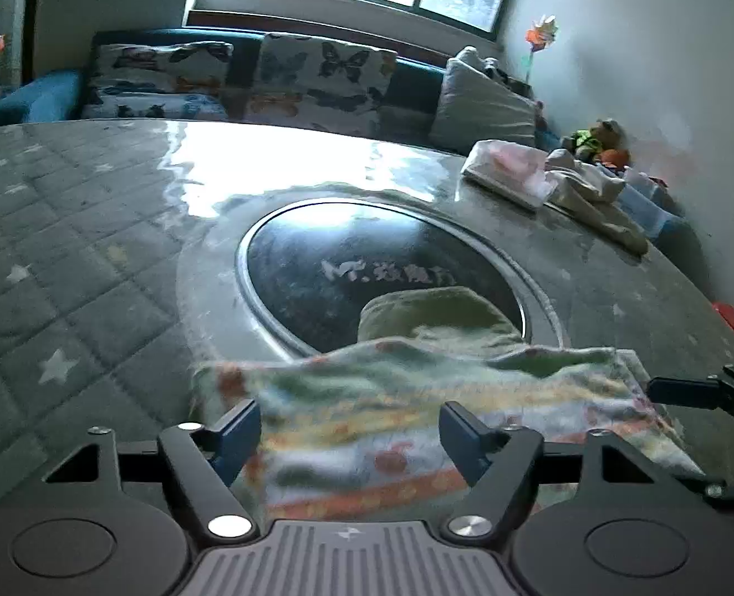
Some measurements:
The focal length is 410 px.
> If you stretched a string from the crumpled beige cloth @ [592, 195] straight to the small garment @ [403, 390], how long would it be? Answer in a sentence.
The direct distance between the crumpled beige cloth @ [592, 195] and the small garment @ [403, 390] works out to 22.8 inches.
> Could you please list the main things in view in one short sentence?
A striped cloth, a green cloth, a table with a dark round inset, a white packet, a beige cloth, a sofa with cushions, some toys and a gripper are in view.
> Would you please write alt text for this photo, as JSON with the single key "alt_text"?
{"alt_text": "A gripper facing a colourful striped cloth on a table with a star-patterned cover, with cushions in the background."}
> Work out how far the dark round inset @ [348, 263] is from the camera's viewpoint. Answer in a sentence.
From where the picture was taken, the dark round inset @ [348, 263] is about 12.6 inches away.
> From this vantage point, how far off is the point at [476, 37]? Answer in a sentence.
Judging by eye, the point at [476, 37] is 95.1 inches from the camera.
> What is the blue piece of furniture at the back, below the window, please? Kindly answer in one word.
Sofa
